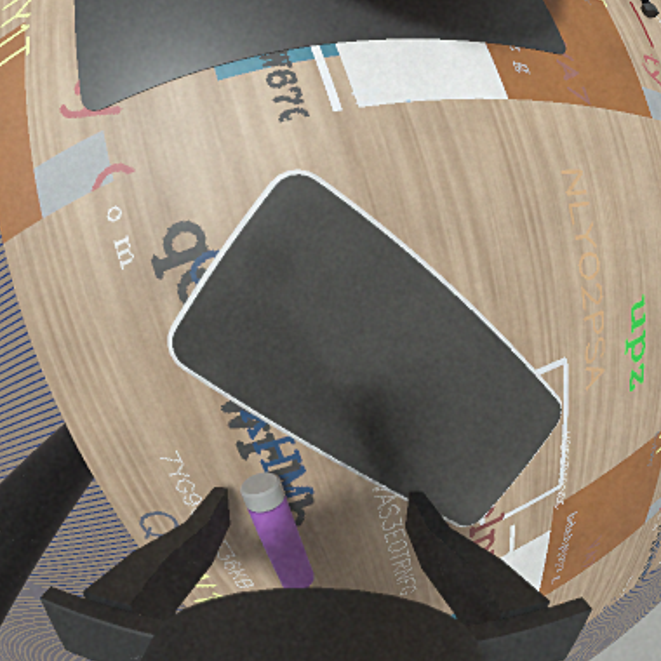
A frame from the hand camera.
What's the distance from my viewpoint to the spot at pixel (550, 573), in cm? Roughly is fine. 18 cm.
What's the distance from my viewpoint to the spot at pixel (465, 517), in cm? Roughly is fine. 14 cm.
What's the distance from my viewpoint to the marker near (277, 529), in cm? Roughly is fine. 12 cm.
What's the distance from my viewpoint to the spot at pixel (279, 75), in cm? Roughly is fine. 11 cm.
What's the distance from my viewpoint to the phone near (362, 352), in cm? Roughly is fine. 12 cm.
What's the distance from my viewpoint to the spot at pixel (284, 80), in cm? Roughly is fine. 11 cm.
